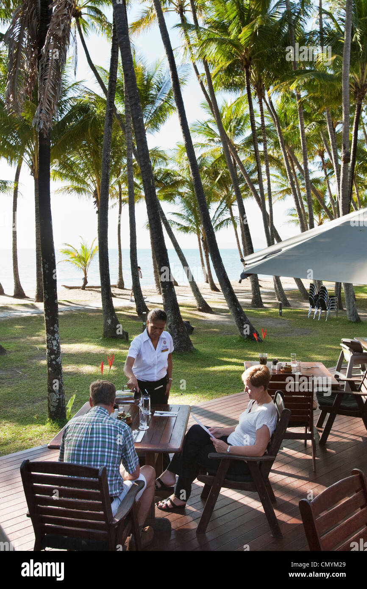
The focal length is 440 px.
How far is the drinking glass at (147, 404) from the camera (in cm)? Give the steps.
Edge pixels: (146, 394), (147, 415)
True size ≈ 17.8 cm
Size in the image = √((147 - 146)² + (415 - 394)²) = 21 px
Distance from the camera = focal length · true size / size in the image = 440 · 17.8 / 21 = 373.0 cm
